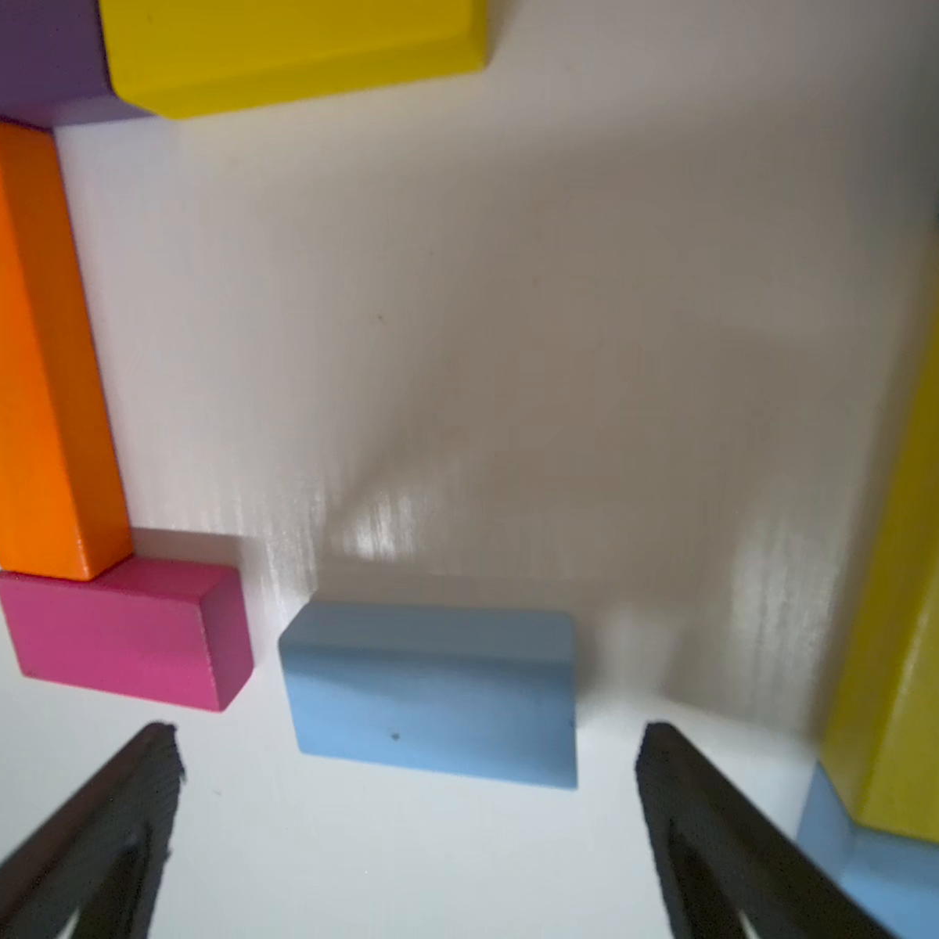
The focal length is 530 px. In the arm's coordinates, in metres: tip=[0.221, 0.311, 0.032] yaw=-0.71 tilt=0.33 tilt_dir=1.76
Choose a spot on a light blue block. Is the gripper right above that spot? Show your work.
Light blue block: pixel (431, 700)
Going straight down, the gripper lands at: (417, 719)
Offset right in the picture ≈ 0.002 m
Offset up in the picture ≈ 0.005 m
Picture right, in the arm's axes = (cos(yaw), sin(yaw)) = (cos(-0.71), sin(-0.71)) = (0.758, -0.652)
Picture up, in the arm's axes = (-sin(yaw), cos(yaw)) = (0.652, 0.758)
Move = offset right × picture right + offset up × picture up = 0.002 × (0.758, -0.652) + 0.005 × (0.652, 0.758) = (0.005, 0.002) m
New position = tip + move = (0.221, 0.311) + (0.005, 0.002) = (0.226, 0.313) m
Length of the move = √(0.005² + 0.002²) = 0.005 m
Lined up (within 0.02 m)? 0.005 < 0.02, so yes
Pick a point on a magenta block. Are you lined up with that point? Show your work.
Magenta block: pixel (124, 634)
Going straight down, the gripper lands at: (417, 719)
Offset right in the picture ≈ -0.073 m
Offset up in the picture ≈ 0.005 m
Picture right, in the arm's axes = (cos(yaw), sin(yaw)) = (cos(-0.71), sin(-0.71)) = (0.758, -0.652)
Picture up, in the arm's axes = (-sin(yaw), cos(yaw)) = (0.652, 0.758)
Move = offset right × picture right + offset up × picture up = -0.073 × (0.758, -0.652) + 0.005 × (0.652, 0.758) = (-0.052, 0.051) m
New position = tip + move = (0.221, 0.311) + (-0.052, 0.051) = (0.169, 0.362) m
Length of the move = √((-0.052)² + 0.051²) = 0.073 m
Lined up (within 0.02 m)? 0.073 ≥ 0.02, so no
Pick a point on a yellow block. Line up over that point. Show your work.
Yellow block: pixel (293, 49)
Going straight down, the gripper lands at: (417, 719)
Offset right in the picture ≈ -0.022 m
Offset up in the picture ≈ 0.109 m
Picture right, in the arm's axes = (cos(yaw), sin(yaw)) = (cos(-0.71), sin(-0.71)) = (0.758, -0.652)
Picture up, in the arm's axes = (-sin(yaw), cos(yaw)) = (0.652, 0.758)
Move = offset right × picture right + offset up × picture up = -0.022 × (0.758, -0.652) + 0.109 × (0.652, 0.758) = (0.054, 0.097) m
New position = tip + move = (0.221, 0.311) + (0.054, 0.097) = (0.275, 0.408) m
Length of the move = √(0.054² + 0.097²) = 0.111 m
Lined up to begin with (within 0.02 m)? 0.111 ≥ 0.02, so no
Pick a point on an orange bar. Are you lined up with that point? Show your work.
Orange bar: pixel (9, 342)
Going straight down, the gripper lands at: (417, 719)
Offset right in the picture ≈ -0.088 m
Offset up in the picture ≈ 0.068 m
Picture right, in the arm's axes = (cos(yaw), sin(yaw)) = (cos(-0.71), sin(-0.71)) = (0.758, -0.652)
Picture up, in the arm's axes = (-sin(yaw), cos(yaw)) = (0.652, 0.758)
Move = offset right × picture right + offset up × picture up = -0.088 × (0.758, -0.652) + 0.068 × (0.652, 0.758) = (-0.022, 0.109) m
New position = tip + move = (0.221, 0.311) + (-0.022, 0.109) = (0.199, 0.420) m
Length of the move = √((-0.022)² + 0.109²) = 0.111 m
Lined up (within 0.02 m)? 0.111 ≥ 0.02, so no
